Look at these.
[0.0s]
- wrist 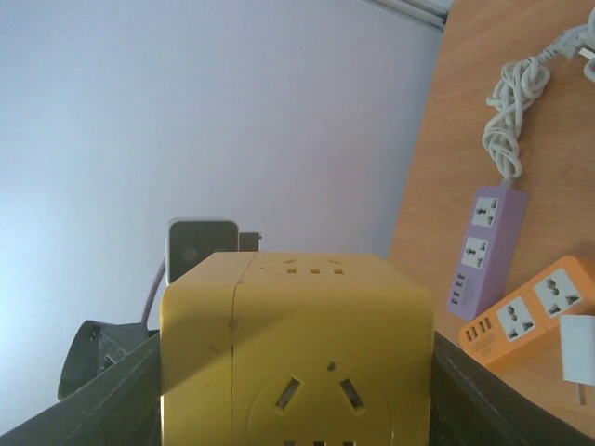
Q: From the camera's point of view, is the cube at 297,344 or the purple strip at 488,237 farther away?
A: The purple strip
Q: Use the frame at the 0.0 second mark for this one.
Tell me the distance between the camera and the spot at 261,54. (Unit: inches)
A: About 25.4 in
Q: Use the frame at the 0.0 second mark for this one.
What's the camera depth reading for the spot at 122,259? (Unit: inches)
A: About 24.7 in
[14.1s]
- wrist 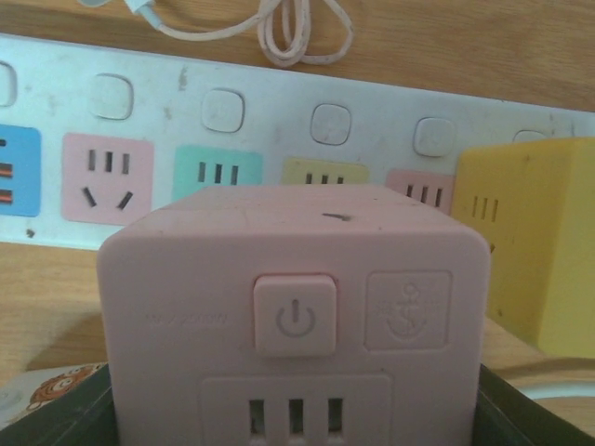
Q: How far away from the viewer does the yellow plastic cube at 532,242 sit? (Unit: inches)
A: About 4.0 in
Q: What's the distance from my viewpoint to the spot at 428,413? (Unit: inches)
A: About 2.2 in
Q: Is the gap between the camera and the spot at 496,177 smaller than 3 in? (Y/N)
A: N
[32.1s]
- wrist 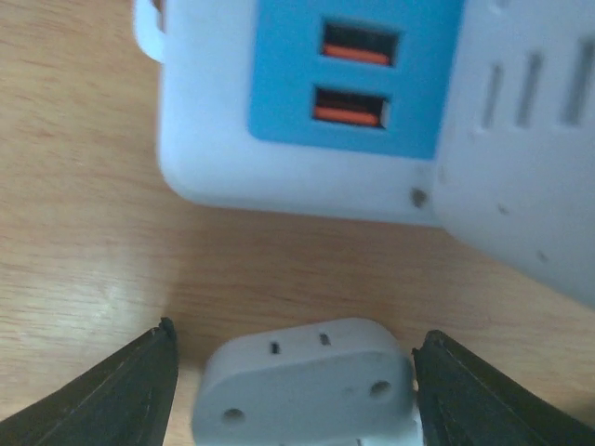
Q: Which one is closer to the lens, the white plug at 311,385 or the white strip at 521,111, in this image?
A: The white strip
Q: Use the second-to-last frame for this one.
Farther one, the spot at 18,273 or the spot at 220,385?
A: The spot at 18,273
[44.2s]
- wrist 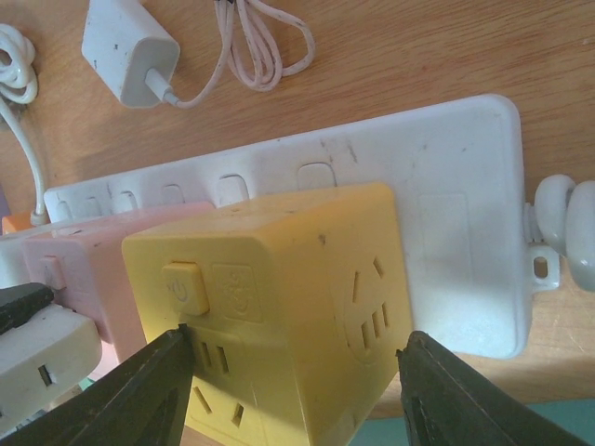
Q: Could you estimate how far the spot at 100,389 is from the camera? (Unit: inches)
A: About 2.4 in
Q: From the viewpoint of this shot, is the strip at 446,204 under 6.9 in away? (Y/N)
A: Y
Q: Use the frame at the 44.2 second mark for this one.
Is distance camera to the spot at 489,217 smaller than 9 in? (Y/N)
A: Y
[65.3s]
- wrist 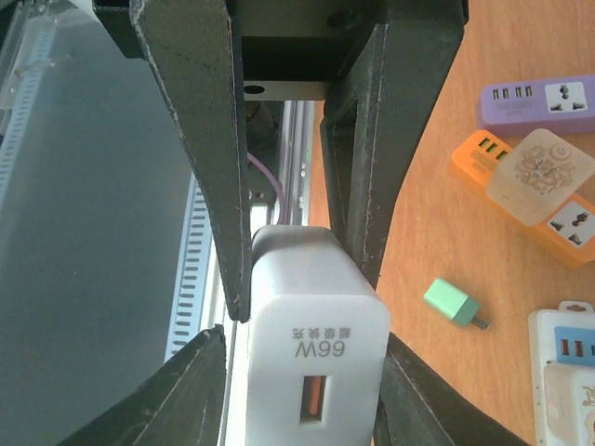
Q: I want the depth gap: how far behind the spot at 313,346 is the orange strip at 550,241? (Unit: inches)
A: About 10.4 in
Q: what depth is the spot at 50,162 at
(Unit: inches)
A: About 22.8 in
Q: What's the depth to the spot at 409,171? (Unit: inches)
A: About 16.6 in
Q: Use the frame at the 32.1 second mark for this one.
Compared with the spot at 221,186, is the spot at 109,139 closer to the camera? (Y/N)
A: N
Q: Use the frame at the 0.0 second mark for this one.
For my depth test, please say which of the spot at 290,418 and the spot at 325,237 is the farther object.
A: The spot at 325,237
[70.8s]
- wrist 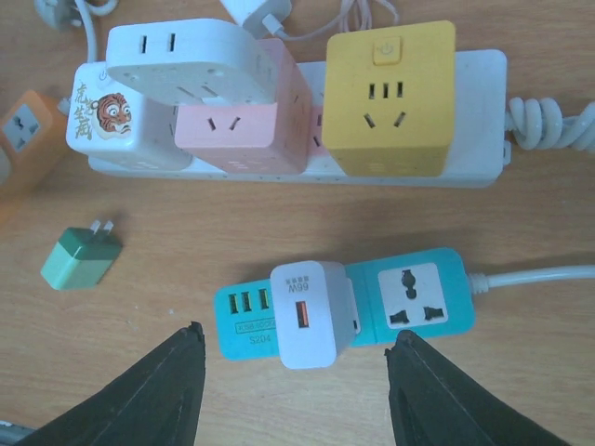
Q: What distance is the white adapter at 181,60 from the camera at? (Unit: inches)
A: About 5.3 in
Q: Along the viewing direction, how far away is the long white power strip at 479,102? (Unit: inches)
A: About 8.2 in
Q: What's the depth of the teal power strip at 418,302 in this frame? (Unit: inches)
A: About 8.2 in
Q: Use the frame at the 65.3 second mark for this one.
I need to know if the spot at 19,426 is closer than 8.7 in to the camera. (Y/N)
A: N
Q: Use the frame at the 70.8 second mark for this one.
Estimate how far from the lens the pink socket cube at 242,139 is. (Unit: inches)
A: About 7.4 in
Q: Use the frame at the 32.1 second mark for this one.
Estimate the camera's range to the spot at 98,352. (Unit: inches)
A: About 3.8 in
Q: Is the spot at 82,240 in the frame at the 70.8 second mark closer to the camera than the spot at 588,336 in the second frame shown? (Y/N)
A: N
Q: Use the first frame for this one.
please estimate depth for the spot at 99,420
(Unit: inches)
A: About 2.3 in
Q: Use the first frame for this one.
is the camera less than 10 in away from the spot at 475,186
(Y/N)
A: N
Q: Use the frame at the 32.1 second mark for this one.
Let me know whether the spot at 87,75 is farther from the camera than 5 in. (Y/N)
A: N
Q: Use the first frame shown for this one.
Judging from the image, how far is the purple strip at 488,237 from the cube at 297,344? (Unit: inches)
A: About 15.7 in
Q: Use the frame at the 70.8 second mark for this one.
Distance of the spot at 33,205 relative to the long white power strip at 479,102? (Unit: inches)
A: About 15.2 in
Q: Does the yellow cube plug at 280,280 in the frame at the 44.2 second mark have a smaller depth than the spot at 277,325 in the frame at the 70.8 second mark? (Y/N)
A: Y
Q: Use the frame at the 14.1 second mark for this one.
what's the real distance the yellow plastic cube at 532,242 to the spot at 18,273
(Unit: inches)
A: About 8.3 in
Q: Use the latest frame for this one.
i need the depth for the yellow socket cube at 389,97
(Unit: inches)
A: About 6.5 in
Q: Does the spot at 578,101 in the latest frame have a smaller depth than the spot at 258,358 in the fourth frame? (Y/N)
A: N
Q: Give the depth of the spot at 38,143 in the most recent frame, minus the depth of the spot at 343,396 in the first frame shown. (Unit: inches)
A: 9.3 in
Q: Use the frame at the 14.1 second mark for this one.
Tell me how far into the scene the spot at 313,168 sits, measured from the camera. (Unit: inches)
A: About 5.7 in
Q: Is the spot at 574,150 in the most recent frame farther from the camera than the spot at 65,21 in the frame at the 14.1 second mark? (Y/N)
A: Y
